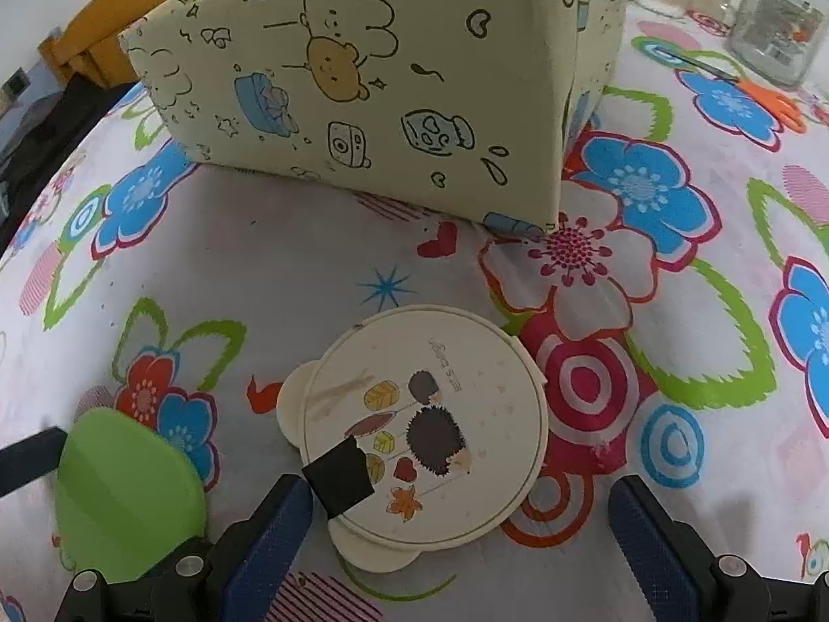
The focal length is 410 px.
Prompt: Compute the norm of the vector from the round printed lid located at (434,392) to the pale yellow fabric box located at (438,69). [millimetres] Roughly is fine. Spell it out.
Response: Eighty-nine millimetres

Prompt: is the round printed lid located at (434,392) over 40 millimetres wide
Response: Yes

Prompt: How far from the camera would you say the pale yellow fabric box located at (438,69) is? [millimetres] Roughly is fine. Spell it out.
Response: Eighty-four millimetres

